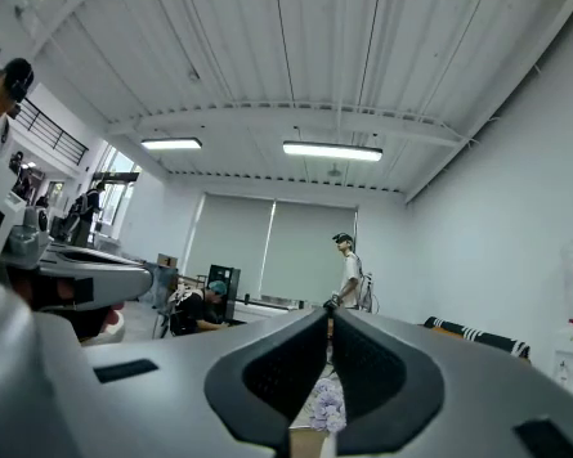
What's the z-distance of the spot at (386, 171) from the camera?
107.3 inches.
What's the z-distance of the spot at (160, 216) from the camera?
171.2 inches.
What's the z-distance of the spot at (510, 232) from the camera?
37.1 inches.
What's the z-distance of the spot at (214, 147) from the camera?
123.9 inches.
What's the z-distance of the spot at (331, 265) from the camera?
138.2 inches.
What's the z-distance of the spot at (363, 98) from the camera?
63.5 inches.
